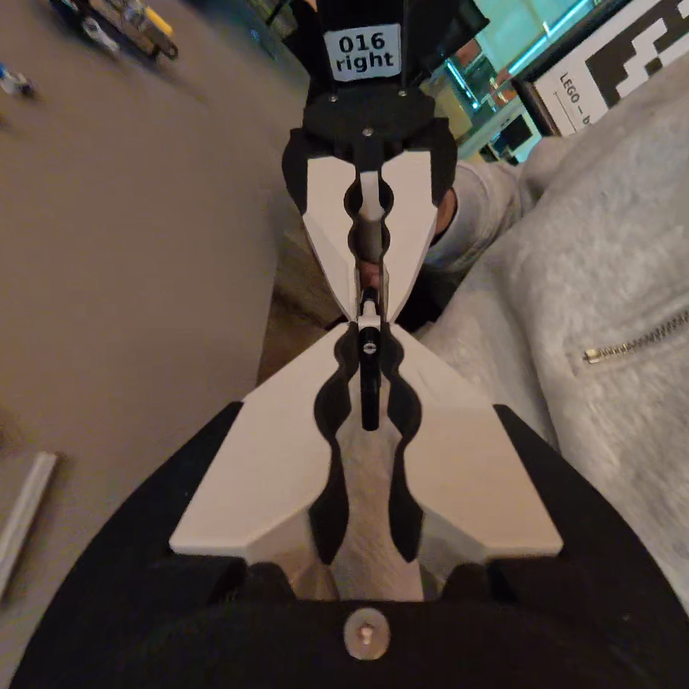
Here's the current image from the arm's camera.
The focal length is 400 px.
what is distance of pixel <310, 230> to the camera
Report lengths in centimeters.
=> 19.0 centimeters
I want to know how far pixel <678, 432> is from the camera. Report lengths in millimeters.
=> 149 millimeters
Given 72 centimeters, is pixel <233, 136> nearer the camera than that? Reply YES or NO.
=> YES
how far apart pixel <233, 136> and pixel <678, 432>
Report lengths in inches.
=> 12.8 inches
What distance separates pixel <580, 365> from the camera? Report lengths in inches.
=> 7.8 inches
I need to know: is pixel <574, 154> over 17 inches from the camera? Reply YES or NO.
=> NO
